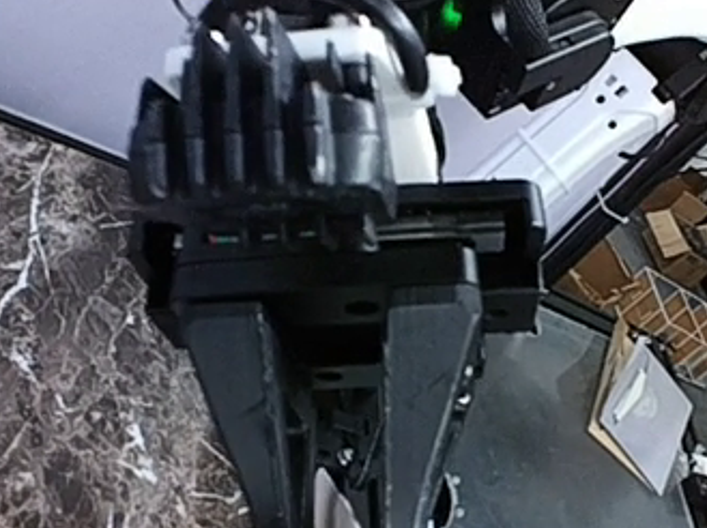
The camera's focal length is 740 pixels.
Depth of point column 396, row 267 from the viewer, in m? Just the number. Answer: 0.166
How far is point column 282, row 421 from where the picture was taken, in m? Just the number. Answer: 0.165
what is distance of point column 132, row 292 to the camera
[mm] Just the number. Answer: 539
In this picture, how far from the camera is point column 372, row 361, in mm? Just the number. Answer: 199
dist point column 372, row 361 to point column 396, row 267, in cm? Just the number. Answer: 4.2
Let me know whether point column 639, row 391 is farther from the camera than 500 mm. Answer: yes
